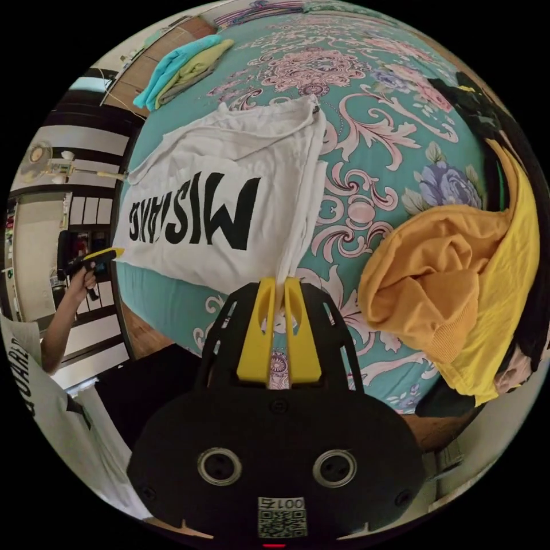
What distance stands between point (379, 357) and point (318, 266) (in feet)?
0.45

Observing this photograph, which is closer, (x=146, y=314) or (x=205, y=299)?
(x=205, y=299)

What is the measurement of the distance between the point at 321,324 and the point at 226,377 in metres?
0.05

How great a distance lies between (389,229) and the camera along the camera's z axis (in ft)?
0.48

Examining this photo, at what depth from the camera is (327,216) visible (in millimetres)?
166

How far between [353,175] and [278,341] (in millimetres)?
223

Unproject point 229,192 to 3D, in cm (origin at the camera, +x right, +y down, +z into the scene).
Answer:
(-6.0, -11.4, 18.5)

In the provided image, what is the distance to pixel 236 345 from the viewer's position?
70 mm

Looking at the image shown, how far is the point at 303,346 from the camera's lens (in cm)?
7.0

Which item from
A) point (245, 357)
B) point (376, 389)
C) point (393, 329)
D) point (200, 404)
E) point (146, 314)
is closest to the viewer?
point (200, 404)

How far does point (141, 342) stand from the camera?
1.67m

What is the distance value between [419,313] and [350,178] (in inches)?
6.12

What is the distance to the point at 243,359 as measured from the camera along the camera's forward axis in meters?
0.06

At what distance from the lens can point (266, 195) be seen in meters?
0.17

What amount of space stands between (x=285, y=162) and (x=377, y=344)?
239 millimetres

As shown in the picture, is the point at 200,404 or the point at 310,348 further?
the point at 310,348

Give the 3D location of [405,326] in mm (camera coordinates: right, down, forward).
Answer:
(110, 39, 107)

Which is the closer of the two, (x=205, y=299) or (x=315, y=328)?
(x=315, y=328)

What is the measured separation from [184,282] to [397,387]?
1.199 feet

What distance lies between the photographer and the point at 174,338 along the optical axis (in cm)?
28.0

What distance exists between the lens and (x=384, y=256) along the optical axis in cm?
13.3

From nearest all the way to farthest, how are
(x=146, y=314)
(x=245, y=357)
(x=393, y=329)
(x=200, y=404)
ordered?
(x=200, y=404) < (x=245, y=357) < (x=393, y=329) < (x=146, y=314)

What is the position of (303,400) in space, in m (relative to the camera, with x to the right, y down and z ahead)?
(0.010, 0.041, 0.046)
